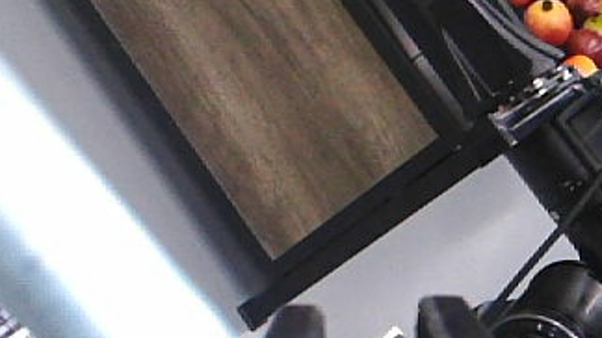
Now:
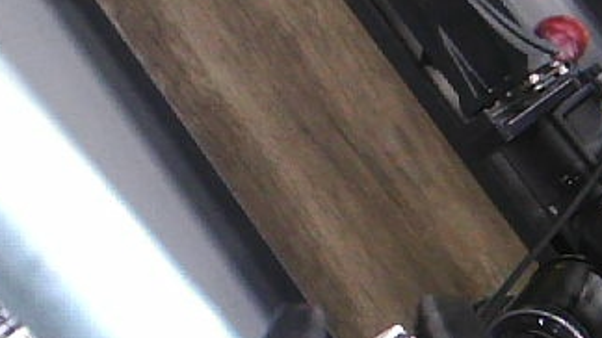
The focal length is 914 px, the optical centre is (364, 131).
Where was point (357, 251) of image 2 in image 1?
[255, 117]
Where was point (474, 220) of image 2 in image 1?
[364, 77]
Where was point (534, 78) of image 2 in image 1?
moved
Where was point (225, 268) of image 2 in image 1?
[131, 142]
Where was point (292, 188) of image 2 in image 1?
[193, 56]
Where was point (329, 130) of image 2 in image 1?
out of view
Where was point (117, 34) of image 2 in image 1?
out of view
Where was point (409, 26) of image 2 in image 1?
out of view
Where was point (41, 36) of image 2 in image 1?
out of view
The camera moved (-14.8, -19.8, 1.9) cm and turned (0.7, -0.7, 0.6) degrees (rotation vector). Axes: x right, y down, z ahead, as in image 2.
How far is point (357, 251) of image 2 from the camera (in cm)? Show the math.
Match in image 1: (255, 117)
Lens distortion: small
Corrected for the turn = (255, 117) rotated by (-0.7, 0.7, -0.6) degrees = (266, 129)
Disparity in y = 129 - 251 = -122 px
Pixels from centre = 129 - 131 = -2 px
Depth = (focal length * move down - pixels from centre * move ahead) / disparity = (914 * (-19.8) - (-2) * 1.9) / (-122) = (-18097.2 - (-3.8)) / (-122) = -18093.4 / (-122) = 148.3 cm
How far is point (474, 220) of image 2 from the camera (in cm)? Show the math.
Match in image 1: (364, 77)
Lens distortion: small
Corrected for the turn = (364, 77) rotated by (-0.7, 0.7, -0.6) degrees = (375, 88)
Disparity in y = 88 - 220 = -132 px
Pixels from centre = 88 - 131 = -43 px
Depth = (focal length * move down - pixels from centre * move ahead) / disparity = (914 * (-19.8) - (-43) * 1.9) / (-132) = (-18097.2 - (-81.7)) / (-132) = -18015.5 / (-132) = 136.5 cm
